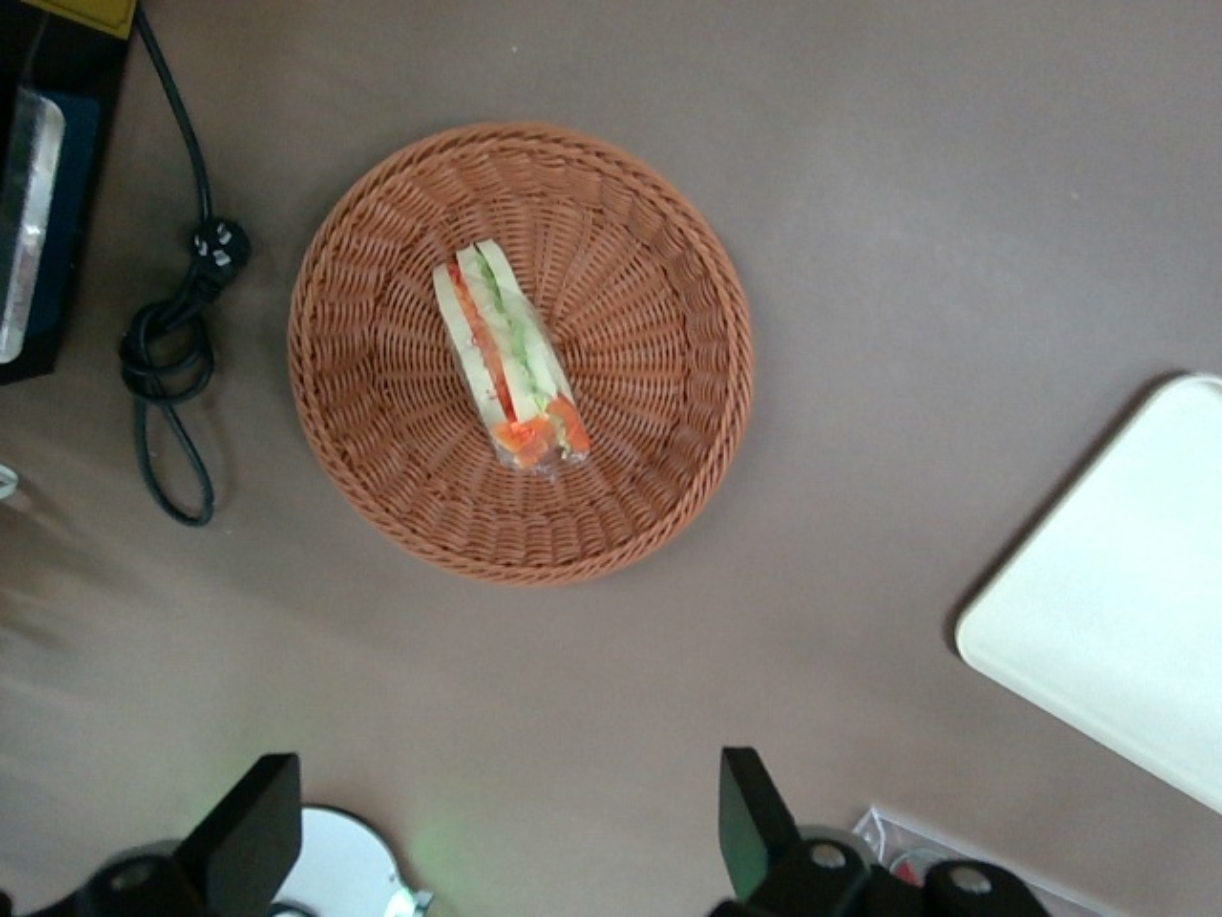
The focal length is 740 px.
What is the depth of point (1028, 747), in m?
0.61
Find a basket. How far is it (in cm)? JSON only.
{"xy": [652, 459], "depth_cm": 52.4}
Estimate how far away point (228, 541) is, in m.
0.57
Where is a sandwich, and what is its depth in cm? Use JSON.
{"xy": [506, 360], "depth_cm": 41.3}
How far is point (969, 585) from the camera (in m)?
0.56
